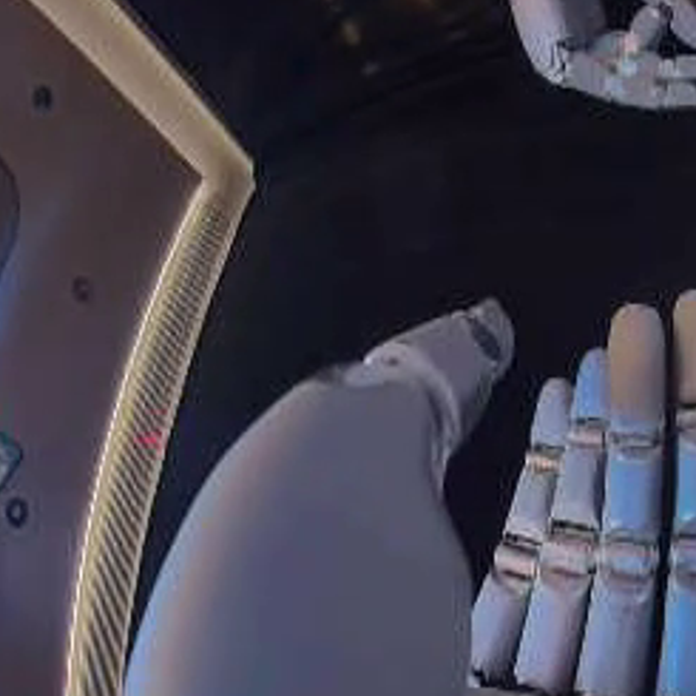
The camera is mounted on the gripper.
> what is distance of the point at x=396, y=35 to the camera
1.2 metres.
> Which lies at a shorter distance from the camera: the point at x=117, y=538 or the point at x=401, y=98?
Going with the point at x=117, y=538.
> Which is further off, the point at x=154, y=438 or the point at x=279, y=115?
That's the point at x=279, y=115.
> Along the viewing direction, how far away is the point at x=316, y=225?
Roughly 1.2 metres from the viewpoint.
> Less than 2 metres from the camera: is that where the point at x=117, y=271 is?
yes
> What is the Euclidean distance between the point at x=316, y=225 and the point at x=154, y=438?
About 0.7 metres, straight-line.
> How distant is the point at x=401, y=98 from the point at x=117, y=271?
My estimate is 1.1 metres.
